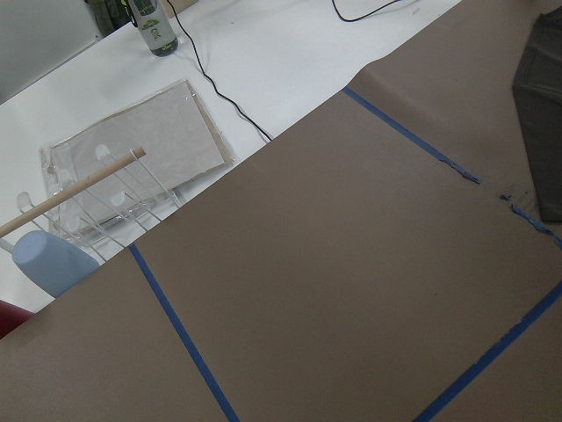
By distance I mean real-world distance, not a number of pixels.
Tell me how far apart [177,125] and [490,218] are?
59.5 centimetres

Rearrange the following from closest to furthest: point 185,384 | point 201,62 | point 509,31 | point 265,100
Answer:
1. point 185,384
2. point 509,31
3. point 265,100
4. point 201,62

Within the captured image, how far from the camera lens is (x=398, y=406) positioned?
1.365 feet

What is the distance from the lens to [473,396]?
16.00 inches

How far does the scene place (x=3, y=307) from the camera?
59.2 cm

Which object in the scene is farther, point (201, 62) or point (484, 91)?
point (201, 62)

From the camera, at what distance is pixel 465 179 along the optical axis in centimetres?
52.4

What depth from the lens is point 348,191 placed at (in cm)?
55.2

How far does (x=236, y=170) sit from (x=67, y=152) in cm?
45.7

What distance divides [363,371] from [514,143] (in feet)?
1.16

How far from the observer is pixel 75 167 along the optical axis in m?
0.83

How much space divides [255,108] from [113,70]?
404 mm

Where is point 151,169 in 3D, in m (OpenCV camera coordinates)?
(-0.247, -0.084, 0.777)

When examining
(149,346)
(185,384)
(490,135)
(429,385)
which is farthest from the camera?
(490,135)

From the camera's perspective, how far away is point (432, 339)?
0.44 metres

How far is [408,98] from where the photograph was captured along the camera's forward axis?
0.61 m

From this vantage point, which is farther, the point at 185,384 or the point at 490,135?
the point at 490,135

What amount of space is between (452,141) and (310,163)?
0.20 meters

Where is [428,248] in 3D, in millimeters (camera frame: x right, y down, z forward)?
(177, 42, 490)

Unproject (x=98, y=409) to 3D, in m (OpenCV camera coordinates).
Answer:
(-0.215, 0.230, 0.479)

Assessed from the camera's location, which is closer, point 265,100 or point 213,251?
point 213,251

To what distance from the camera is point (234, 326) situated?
49.4cm

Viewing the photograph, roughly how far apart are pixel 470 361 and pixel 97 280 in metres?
0.48
